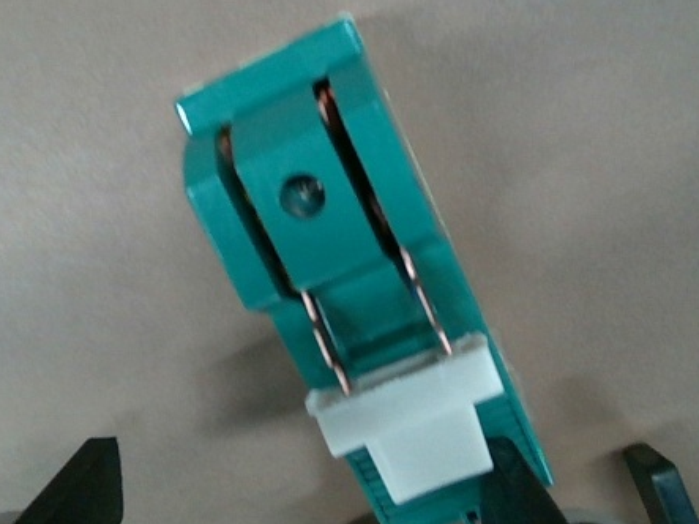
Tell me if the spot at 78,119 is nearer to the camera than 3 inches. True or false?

False.

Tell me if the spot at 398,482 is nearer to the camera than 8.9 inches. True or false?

True.

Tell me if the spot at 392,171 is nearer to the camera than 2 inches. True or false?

False.

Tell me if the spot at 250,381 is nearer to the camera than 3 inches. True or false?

False.

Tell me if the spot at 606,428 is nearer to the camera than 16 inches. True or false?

True.

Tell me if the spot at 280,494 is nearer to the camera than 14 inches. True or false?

True.

